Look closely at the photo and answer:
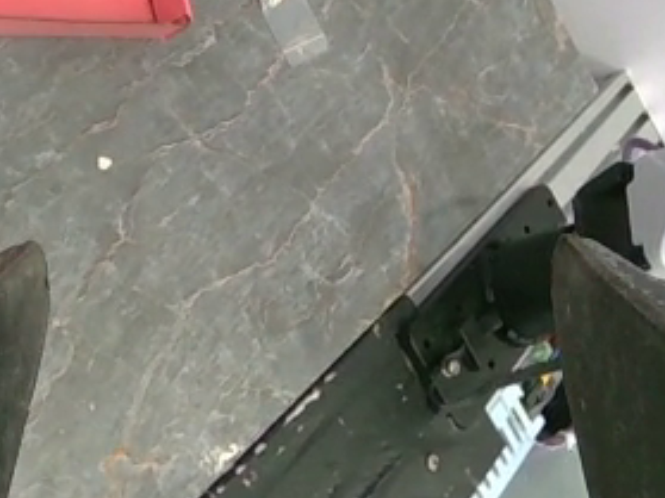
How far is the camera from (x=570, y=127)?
2.390 feet

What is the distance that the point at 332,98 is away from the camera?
54.7 cm

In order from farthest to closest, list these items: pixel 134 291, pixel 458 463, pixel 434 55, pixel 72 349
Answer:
pixel 434 55 > pixel 458 463 > pixel 134 291 > pixel 72 349

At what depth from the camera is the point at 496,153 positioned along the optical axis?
2.140 feet

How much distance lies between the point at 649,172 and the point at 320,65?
19.6 centimetres

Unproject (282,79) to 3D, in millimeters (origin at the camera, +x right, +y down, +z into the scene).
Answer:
(-29, -96, 523)

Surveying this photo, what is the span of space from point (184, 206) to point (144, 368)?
0.082m

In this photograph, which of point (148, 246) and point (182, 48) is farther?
point (182, 48)

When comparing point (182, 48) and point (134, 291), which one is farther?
point (182, 48)

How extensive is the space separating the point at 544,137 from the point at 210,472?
1.274 ft

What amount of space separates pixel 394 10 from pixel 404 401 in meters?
0.254

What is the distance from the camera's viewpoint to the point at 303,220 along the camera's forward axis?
510 millimetres

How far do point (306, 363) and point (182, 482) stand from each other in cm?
9.5

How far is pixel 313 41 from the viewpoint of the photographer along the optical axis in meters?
0.549

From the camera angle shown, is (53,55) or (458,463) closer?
(53,55)

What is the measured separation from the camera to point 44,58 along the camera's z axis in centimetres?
41.9

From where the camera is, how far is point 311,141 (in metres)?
0.528

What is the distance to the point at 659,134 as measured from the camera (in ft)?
2.725

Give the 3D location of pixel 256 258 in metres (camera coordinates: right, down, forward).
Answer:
(-0.039, 0.004, 0.480)

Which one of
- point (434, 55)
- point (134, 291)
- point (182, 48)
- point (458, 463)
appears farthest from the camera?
point (434, 55)

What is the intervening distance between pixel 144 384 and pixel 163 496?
48 mm

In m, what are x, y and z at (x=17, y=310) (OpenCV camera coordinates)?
(-0.045, 0.009, 0.135)

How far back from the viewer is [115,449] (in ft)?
1.327
